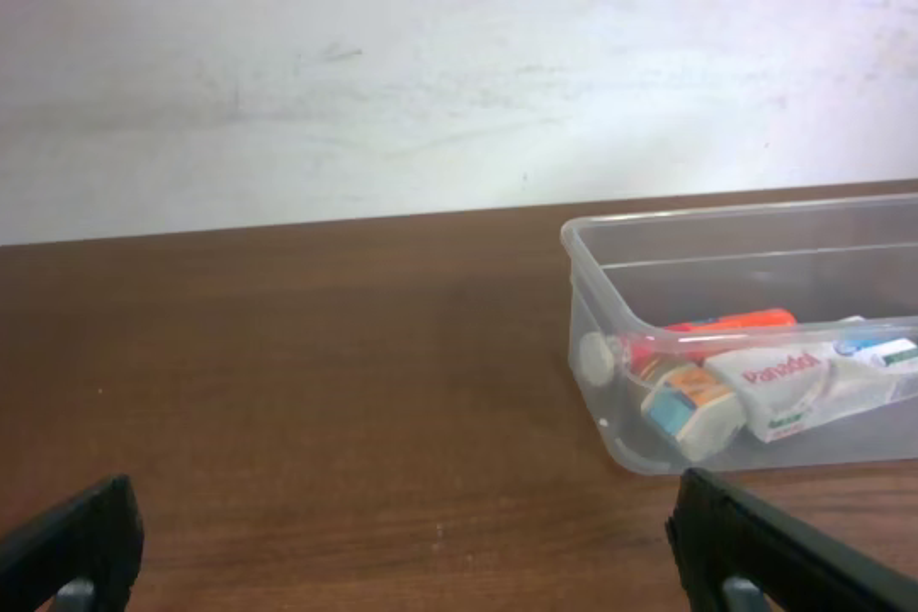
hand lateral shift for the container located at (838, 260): 0.28 meters to the right.
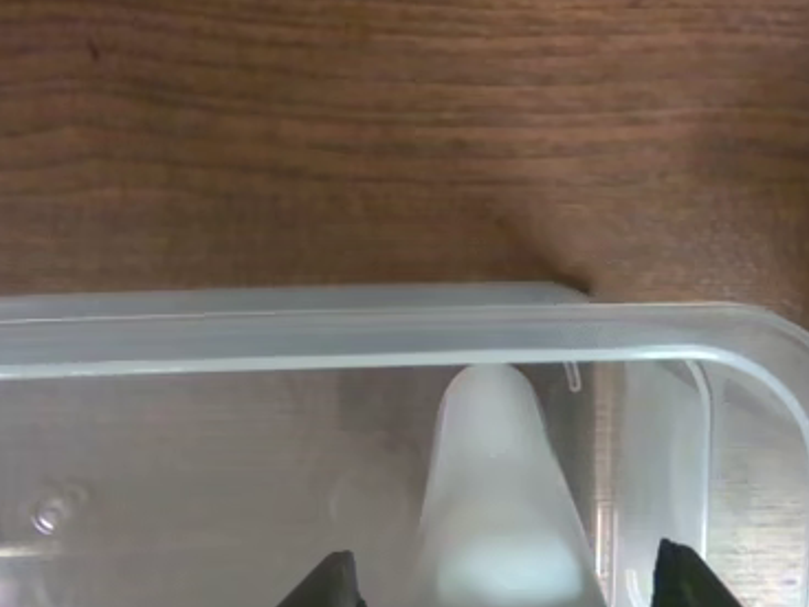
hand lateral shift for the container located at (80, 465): 0.11 meters to the left.
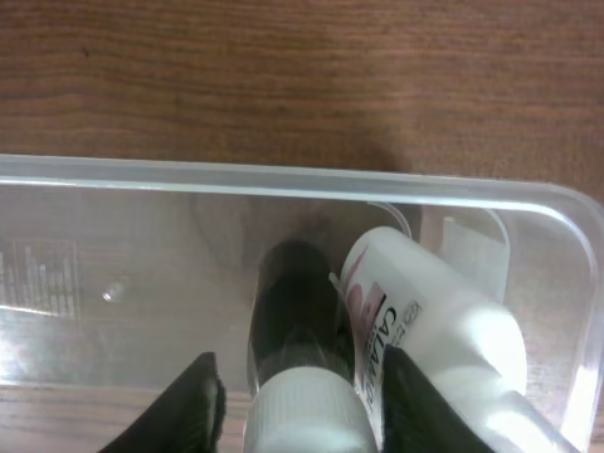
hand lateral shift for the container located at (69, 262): 0.11 meters to the left.
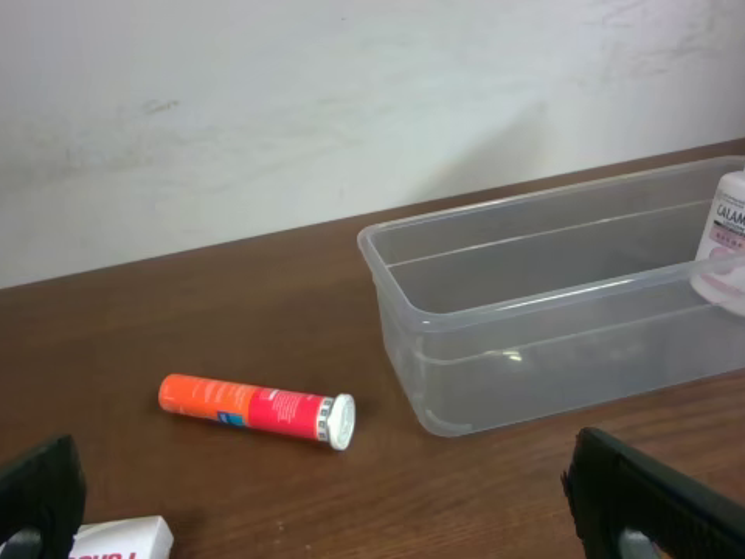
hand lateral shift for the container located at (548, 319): 0.12 meters to the right.
